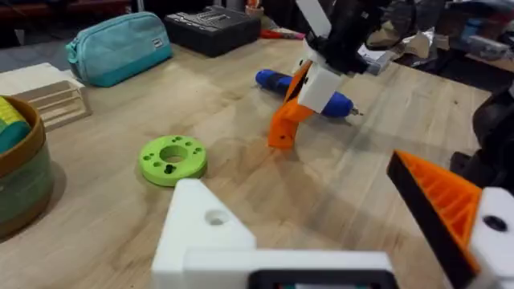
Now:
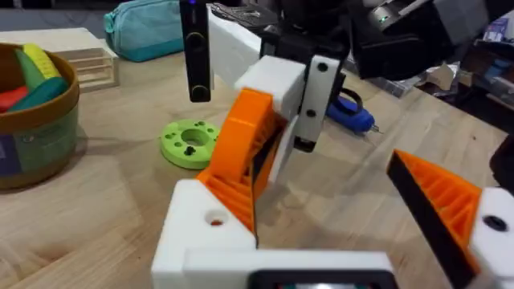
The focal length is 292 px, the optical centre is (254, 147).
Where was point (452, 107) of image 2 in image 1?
[431, 75]
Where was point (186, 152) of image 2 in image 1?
[167, 171]
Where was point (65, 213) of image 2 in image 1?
[51, 255]
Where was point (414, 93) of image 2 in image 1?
[391, 68]
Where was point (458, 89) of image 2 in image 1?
[438, 54]
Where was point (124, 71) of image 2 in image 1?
[95, 99]
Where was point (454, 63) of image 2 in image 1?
[428, 29]
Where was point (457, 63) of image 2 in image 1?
[432, 29]
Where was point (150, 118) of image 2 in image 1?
[127, 142]
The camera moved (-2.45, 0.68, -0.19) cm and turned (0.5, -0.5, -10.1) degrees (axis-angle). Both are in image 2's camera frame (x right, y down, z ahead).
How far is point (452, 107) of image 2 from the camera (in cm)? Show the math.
In image 1: (431, 75)
Lens distortion: small
Without the rotation = (431, 75) rotated by (-0.5, 0.5, 10.1) degrees = (444, 110)
Shift in x = 444 - 452 = -8 px, too small to triangulate
Depth ≈ 80.3 cm
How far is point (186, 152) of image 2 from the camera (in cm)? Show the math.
In image 1: (167, 171)
Lens distortion: small
Without the rotation = (167, 171) rotated by (-0.5, 0.5, 10.1) degrees = (167, 158)
Shift in x = 167 - 186 = -19 px
Pixels from centre = 167 - 254 = -87 px
Depth = (focal length · move right - pixels from centre · move ahead) / shift = (292 · (-2.45) - (-87) · (-0.19)) / (-19) = (-715.4 - 16.53) / (-19) = -731.93 / (-19) = 38.5 cm
